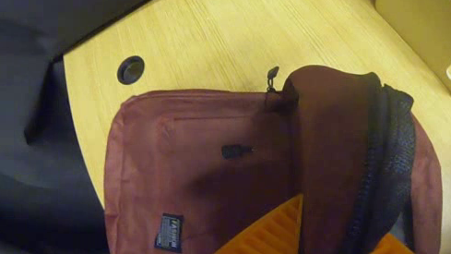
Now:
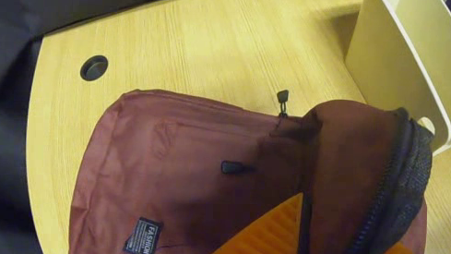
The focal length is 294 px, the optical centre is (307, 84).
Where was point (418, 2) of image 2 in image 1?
out of view
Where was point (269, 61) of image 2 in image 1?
[305, 21]
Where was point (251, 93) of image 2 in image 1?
[295, 56]
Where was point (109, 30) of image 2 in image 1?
[131, 28]
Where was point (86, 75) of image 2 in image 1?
[124, 79]
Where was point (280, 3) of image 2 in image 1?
out of view
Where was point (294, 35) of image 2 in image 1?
out of view
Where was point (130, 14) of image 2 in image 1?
[148, 7]
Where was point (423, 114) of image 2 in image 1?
out of view
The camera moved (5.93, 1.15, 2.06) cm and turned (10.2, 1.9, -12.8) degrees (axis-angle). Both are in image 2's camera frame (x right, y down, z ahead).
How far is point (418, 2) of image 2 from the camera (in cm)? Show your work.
In image 1: out of view, so can't triangulate
Estimated depth ≈ 38.1 cm
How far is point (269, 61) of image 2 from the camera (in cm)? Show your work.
In image 1: (305, 21)
Lens distortion: too large to triangulate
Estimated depth ≈ 46.8 cm
